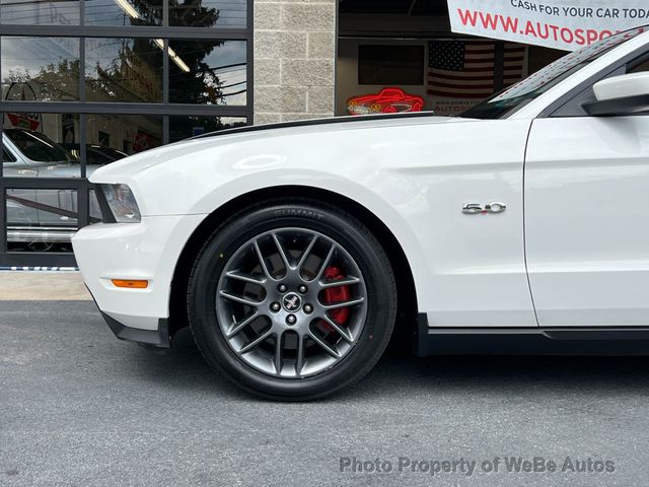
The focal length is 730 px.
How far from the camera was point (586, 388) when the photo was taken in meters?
3.30

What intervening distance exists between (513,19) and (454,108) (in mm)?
5283

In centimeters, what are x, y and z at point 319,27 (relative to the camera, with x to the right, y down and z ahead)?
(-4, -197, 667)

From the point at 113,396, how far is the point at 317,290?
1.03m

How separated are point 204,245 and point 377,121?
104cm

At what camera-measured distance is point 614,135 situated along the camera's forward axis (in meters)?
2.89

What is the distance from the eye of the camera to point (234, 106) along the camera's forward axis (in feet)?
22.5

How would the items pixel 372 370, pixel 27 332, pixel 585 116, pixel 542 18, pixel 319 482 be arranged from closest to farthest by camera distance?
1. pixel 319 482
2. pixel 585 116
3. pixel 372 370
4. pixel 27 332
5. pixel 542 18

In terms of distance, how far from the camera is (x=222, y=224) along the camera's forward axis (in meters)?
3.00

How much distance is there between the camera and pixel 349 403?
3.09m

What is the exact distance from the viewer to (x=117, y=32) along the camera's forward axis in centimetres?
678

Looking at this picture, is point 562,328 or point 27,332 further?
point 27,332

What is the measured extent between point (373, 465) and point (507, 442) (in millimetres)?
541

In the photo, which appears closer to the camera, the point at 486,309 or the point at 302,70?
the point at 486,309

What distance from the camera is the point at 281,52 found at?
6680 mm

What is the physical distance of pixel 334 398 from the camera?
10.3 feet

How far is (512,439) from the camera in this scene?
8.86 ft

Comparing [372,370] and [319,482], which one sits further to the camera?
[372,370]

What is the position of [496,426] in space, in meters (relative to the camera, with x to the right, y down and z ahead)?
(0.67, 0.71, 2.83)

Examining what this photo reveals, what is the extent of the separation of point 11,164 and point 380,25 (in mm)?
6649

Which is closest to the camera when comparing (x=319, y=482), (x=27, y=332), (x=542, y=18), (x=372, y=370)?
(x=319, y=482)

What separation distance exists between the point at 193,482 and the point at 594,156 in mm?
1927

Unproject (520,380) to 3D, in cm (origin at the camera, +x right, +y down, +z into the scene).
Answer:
(92, 64, 340)
